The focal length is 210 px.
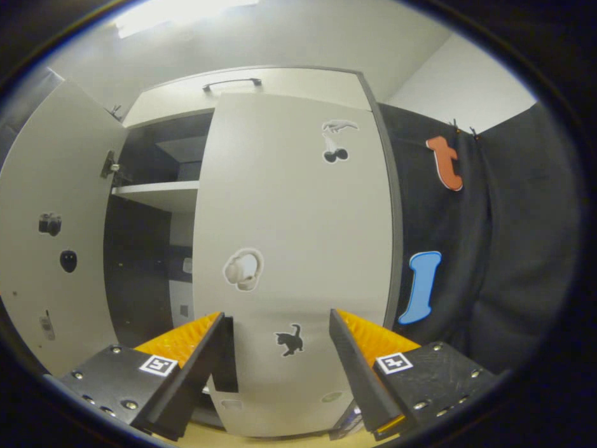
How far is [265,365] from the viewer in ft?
0.66

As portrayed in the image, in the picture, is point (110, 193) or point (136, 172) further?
point (136, 172)

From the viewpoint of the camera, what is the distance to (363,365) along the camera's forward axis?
0.239 feet

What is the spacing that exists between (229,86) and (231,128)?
16.6 cm

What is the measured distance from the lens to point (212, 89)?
0.952 feet

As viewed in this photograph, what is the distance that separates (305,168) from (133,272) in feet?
1.54

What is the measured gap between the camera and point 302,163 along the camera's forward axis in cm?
24.7

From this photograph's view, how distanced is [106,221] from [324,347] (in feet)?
1.49

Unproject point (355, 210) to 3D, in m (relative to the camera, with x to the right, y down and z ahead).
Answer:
(0.073, -0.019, 0.252)

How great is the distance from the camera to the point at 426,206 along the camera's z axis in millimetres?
598

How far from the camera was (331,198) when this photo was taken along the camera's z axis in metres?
0.25

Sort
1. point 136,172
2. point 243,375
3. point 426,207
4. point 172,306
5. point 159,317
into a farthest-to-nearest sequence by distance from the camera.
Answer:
point 426,207 > point 172,306 > point 159,317 > point 136,172 > point 243,375

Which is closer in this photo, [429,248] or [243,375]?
[243,375]

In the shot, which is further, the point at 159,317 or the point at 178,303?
the point at 178,303

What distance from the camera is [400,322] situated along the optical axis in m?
0.56

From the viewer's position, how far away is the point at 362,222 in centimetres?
25.1

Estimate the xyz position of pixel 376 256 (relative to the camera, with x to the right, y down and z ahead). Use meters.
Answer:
(0.101, 0.046, 0.249)

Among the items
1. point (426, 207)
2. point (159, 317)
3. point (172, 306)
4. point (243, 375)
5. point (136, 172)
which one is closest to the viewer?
point (243, 375)

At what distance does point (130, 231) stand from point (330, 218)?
0.44 meters

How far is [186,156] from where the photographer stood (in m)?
0.50

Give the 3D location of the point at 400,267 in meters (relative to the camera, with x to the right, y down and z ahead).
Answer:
(0.144, 0.067, 0.255)

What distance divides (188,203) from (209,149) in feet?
0.83

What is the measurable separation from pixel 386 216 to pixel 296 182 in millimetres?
131
